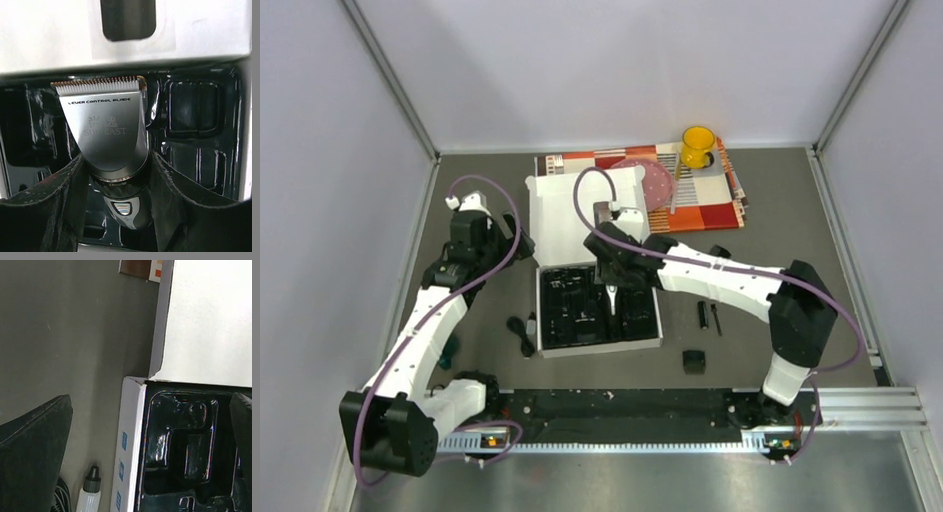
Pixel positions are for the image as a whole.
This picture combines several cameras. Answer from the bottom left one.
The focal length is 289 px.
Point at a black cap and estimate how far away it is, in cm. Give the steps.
Position in the image: (92, 481)
Edges: (91, 466), (91, 492)
Size in pixels = 492 - 466 = 26 px
True size ≈ 2.4 cm
Distance from the camera = focal length · true size / size in pixels = 289 · 2.4 / 26 = 26.7 cm
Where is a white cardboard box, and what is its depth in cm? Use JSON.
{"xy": [240, 298], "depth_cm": 27.0}
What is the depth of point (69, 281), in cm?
27.9
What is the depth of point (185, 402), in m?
0.316
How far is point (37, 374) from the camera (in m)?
0.272
